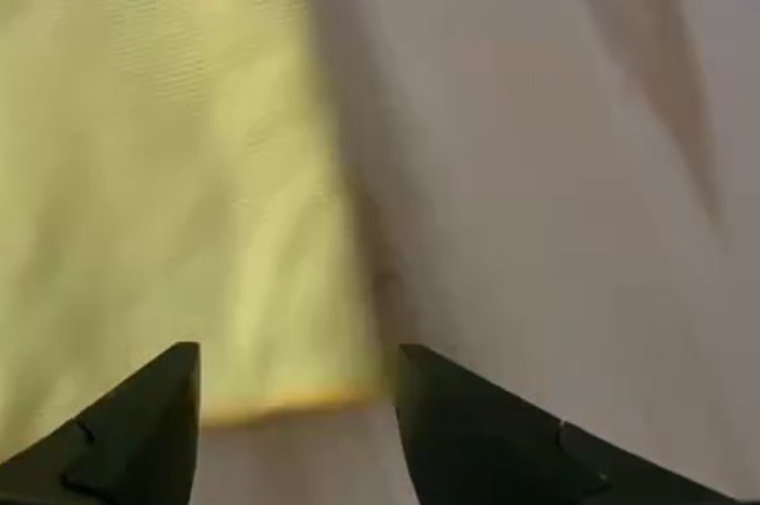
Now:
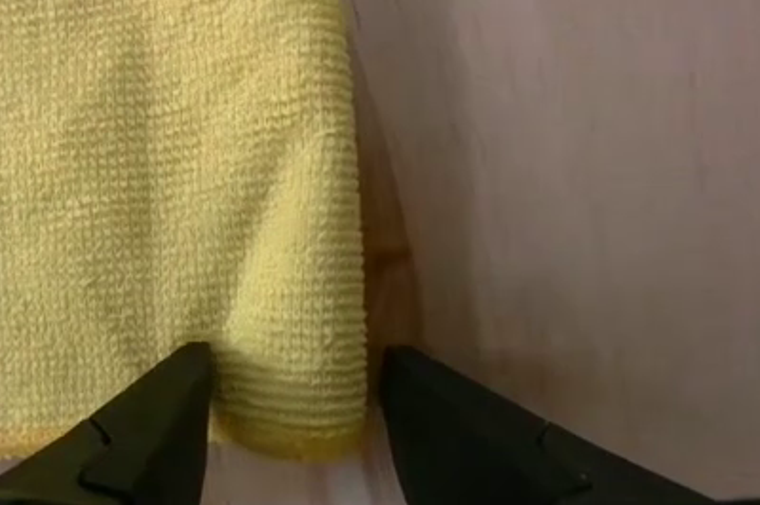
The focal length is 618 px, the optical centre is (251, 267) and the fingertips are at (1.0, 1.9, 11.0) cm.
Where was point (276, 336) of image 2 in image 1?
[305, 322]
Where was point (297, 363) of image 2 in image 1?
[320, 340]
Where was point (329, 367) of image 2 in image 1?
[342, 340]
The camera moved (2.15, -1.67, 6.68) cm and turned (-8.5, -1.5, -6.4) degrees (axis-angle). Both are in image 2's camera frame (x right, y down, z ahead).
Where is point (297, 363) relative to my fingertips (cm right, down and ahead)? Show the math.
Same point in image 1: (320, 340)
Lens distortion: small
With the camera's turn undone = (320, 340) rotated by (8.5, 1.5, 6.4) degrees = (332, 256)
Shift in y = 256 - 363 = -107 px
Pixels from centre = 256 - 267 = -11 px
Depth = (focal length * move down - pixels from centre * move ahead) / shift = (618 * (-1.67) - (-11) * 6.68) / (-107) = (-1032.06 - (-73.48)) / (-107) = -958.58 / (-107) = 9.0 cm
Right of the camera = (x - centre x) * depth / focal length = (297 - 251) * 9.0 / 618 = 0.7 cm
Down from the camera = (y - centre y) * depth / focal length = (363 - 267) * 9.0 / 618 = 1.4 cm
Offset = (right, down, depth) - fingertips = (0.7, 1.4, 9.0) - (1.0, 1.9, 11.0) = (-0.3, -0.5, -2.0) cm
If I closed now, would that point be between the fingertips? maybe
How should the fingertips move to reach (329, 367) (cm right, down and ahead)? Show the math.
Same point in image 1: (342, 340)
Lens distortion: small
With the camera's turn undone = (342, 340) rotated by (8.5, 1.5, 6.4) degrees = (354, 259)
Shift in y = 259 - 367 = -108 px
Pixels from centre = 259 - 267 = -8 px
Depth = (focal length * move down - pixels from centre * move ahead) / shift = (618 * (-1.67) - (-8) * 6.68) / (-108) = (-1032.06 - (-53.44)) / (-108) = -978.62 / (-108) = 9.1 cm
Right of the camera = (x - centre x) * depth / focal length = (329 - 251) * 9.1 / 618 = 1.1 cm
Down from the camera = (y - centre y) * depth / focal length = (367 - 267) * 9.1 / 618 = 1.5 cm
Offset = (right, down, depth) - fingertips = (1.1, 1.5, 9.1) - (1.0, 1.9, 11.0) = (0.1, -0.4, -1.9) cm
If I closed now, would that point be between the fingertips? maybe
